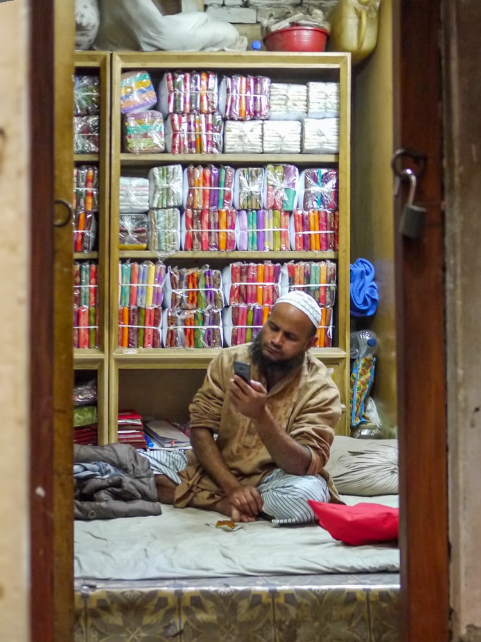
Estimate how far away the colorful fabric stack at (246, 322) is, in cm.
385.4
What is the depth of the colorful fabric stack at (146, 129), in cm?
379.1
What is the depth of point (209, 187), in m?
3.834
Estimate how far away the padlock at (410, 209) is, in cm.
139.6
